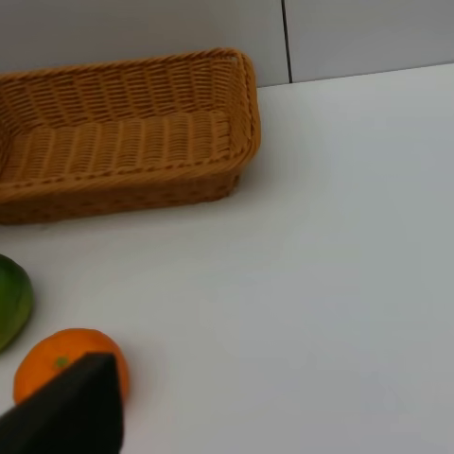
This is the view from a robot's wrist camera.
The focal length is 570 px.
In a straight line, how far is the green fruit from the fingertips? 15.0 inches
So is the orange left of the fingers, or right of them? left
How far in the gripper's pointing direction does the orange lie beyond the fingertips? 8.7 inches
